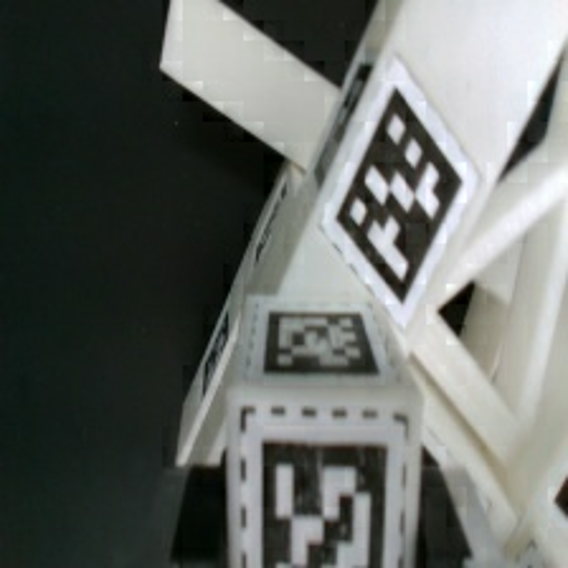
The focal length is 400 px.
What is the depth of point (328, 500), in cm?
6.5
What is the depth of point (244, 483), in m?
0.065
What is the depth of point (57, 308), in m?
0.198
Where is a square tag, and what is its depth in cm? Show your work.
Location: (404, 186)
Opposite edges: (344, 166), (458, 220)
Apparent size = √((458 - 344)² + (220 - 166)²) = 126 px
Actual size ≈ 2.7 cm
Depth = focal length × actual size / apparent size = 400 × 2.7 / 126 = 8.6 cm
